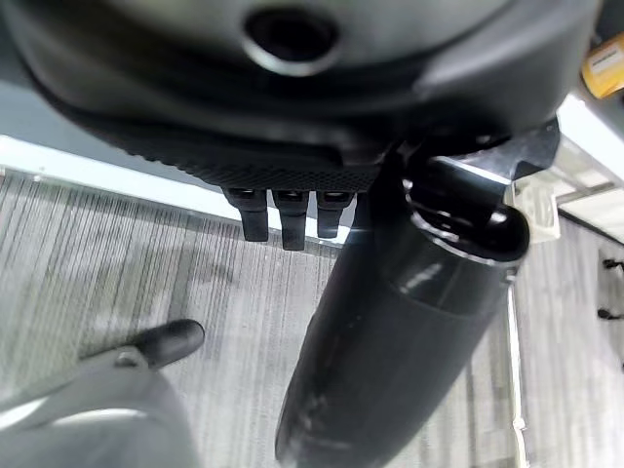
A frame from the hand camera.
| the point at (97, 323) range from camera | 49.5 centimeters. |
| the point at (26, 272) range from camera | 46.6 centimeters. |
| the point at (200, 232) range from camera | 58.4 centimeters. |
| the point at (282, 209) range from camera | 14.7 centimeters. |
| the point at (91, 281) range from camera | 50.0 centimeters. |
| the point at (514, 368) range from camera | 90.8 centimeters. |
